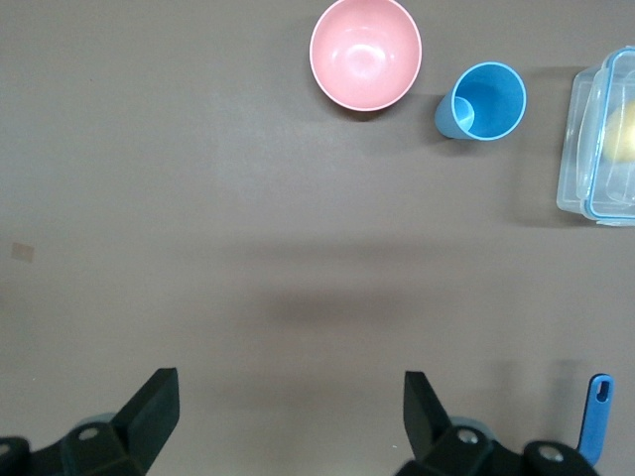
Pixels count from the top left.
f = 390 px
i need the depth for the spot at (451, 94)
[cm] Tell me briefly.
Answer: The spot at (451, 94) sits 42 cm from the camera.
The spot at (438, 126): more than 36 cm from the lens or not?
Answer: Yes
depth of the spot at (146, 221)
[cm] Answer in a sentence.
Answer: The estimated depth of the spot at (146, 221) from the camera is 54 cm.
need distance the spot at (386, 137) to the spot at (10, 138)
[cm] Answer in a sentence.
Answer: The segment joining the spot at (386, 137) and the spot at (10, 138) has a length of 51 cm.
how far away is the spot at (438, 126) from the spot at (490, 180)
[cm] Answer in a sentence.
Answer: The real-world distance between the spot at (490, 180) and the spot at (438, 126) is approximately 11 cm.
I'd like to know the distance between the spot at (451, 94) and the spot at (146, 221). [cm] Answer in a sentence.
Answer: The vector from the spot at (451, 94) to the spot at (146, 221) has a length of 43 cm.
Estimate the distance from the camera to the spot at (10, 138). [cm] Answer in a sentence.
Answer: The spot at (10, 138) lies at roughly 52 cm from the camera.
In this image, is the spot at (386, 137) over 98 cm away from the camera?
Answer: No
